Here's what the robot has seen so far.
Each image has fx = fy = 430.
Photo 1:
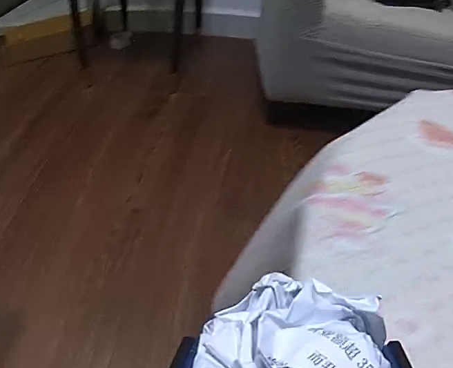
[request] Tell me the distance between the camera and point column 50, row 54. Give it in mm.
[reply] The distance between the lens and point column 50, row 54 is 1518 mm.
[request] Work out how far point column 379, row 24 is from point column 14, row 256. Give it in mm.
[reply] distance from point column 379, row 24 to point column 14, row 256 is roughly 956 mm
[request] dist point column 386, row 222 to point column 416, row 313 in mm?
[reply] Between point column 386, row 222 and point column 416, row 313, the distance is 52 mm.
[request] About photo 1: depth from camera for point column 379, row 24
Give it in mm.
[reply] The distance from the camera to point column 379, row 24 comes out to 897 mm.
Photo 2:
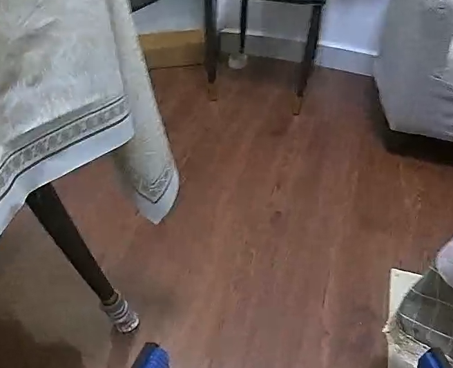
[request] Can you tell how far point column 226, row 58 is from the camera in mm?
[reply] The depth at point column 226, row 58 is 1771 mm.
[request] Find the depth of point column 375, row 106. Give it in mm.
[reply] The camera sees point column 375, row 106 at a depth of 1463 mm.
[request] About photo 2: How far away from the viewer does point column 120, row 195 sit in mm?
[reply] The picture puts point column 120, row 195 at a depth of 1065 mm.
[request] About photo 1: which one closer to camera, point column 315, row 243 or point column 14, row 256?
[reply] Of point column 315, row 243 and point column 14, row 256, nearest the camera position is point column 315, row 243.
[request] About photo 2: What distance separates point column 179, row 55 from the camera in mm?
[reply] The depth of point column 179, row 55 is 1692 mm.
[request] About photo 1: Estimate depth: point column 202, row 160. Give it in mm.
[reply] From where the picture was taken, point column 202, row 160 is about 1044 mm away.
